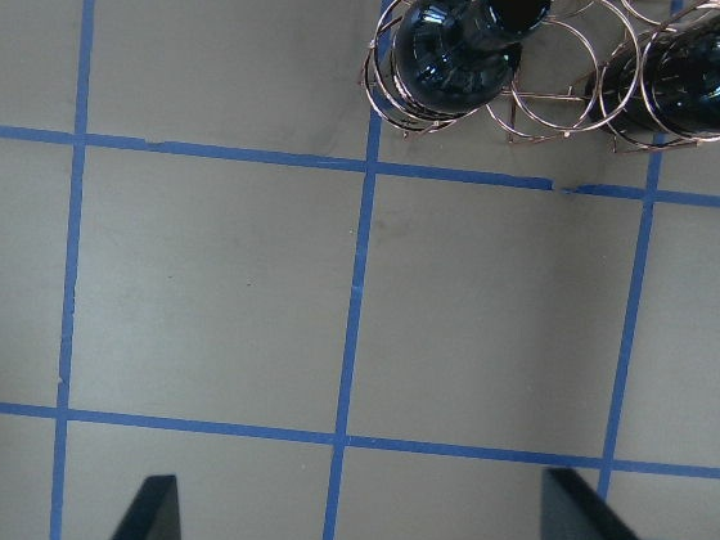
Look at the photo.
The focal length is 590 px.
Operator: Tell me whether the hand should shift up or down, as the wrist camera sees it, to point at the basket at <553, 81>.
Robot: up
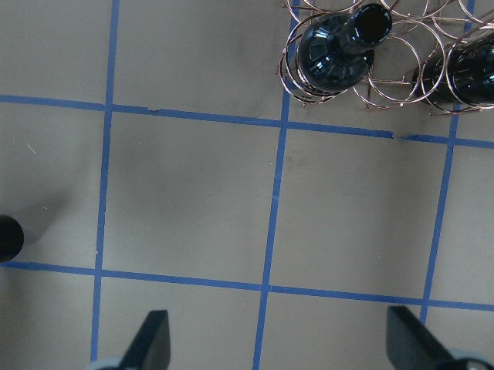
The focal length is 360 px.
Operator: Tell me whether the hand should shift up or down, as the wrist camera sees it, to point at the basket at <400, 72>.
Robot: up
